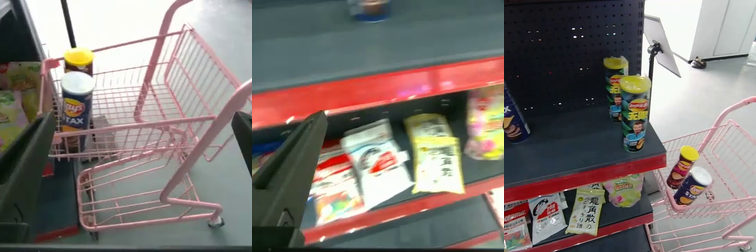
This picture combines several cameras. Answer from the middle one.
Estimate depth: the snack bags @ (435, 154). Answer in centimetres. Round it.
I'd estimate 69 cm.
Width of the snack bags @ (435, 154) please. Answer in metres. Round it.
It measures about 0.13 m.
